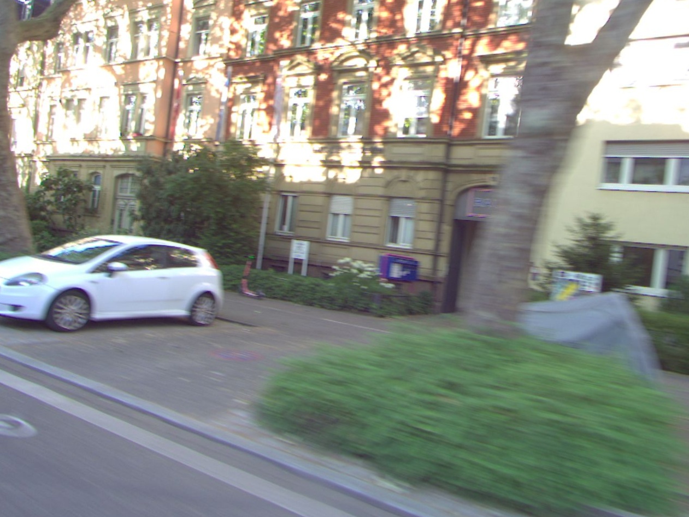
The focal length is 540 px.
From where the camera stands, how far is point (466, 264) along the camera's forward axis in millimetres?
19260

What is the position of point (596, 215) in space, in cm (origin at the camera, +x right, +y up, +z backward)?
(623, 101, -1316)

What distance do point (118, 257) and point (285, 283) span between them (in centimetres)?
643

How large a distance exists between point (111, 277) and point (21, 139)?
2909cm

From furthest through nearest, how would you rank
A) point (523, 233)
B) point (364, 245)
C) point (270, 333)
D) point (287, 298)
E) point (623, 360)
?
point (364, 245) > point (287, 298) > point (270, 333) > point (623, 360) > point (523, 233)

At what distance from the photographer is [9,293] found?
7.69 metres

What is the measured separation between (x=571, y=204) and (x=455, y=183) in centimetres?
365

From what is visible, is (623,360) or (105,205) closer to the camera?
(623,360)

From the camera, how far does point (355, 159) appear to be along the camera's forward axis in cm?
1918

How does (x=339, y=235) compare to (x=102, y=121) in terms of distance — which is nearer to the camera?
(x=339, y=235)

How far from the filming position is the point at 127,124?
26120mm

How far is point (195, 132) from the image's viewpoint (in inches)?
1046

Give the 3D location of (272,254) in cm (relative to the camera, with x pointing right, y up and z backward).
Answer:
(-275, 13, -2091)

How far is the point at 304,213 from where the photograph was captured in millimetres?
20273

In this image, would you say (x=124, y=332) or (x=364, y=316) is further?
(x=364, y=316)

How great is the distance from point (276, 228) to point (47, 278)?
13580mm

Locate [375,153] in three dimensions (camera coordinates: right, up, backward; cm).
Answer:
(111, 351, -1879)

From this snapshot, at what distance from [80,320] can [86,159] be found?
21.6m

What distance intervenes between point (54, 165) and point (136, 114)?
6.47m

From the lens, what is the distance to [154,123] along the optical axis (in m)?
24.8

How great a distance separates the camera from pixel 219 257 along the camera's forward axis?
18.8 metres

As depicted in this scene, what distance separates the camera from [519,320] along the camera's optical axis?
220 inches

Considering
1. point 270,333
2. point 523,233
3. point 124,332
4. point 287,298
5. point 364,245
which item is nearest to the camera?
point 523,233
